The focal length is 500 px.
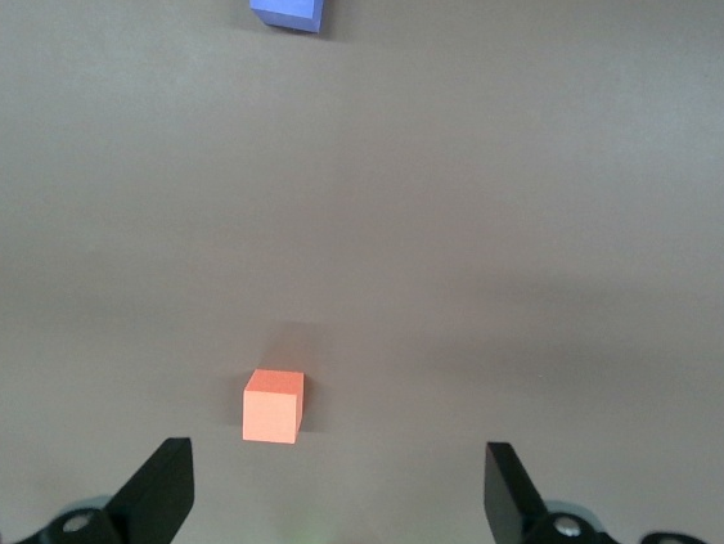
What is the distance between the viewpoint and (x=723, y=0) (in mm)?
507

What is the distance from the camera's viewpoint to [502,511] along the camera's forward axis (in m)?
0.129

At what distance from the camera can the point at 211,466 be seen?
0.656 m

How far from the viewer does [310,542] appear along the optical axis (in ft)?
2.244

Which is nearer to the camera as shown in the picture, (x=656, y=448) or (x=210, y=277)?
(x=210, y=277)

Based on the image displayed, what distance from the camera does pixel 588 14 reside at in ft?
1.683

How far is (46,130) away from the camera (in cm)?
55.2

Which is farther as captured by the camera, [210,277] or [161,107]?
[210,277]

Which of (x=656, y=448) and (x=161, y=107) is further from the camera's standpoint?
(x=656, y=448)

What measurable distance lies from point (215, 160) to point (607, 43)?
17.48 inches

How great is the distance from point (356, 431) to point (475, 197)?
1.078ft

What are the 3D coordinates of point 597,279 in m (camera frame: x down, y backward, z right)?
(0.009, -0.584, 0.281)

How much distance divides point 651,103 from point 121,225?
0.611 m

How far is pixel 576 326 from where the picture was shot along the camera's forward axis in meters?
0.598

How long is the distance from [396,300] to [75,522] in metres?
0.500

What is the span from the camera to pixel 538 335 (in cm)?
60.2

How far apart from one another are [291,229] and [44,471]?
0.465m

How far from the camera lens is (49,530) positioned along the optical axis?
105 millimetres

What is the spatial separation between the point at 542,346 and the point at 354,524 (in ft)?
1.145

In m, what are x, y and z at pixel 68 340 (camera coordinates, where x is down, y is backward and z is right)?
(0.083, -0.614, -0.358)

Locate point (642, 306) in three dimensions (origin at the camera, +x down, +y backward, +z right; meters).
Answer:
(0.042, -0.591, 0.340)
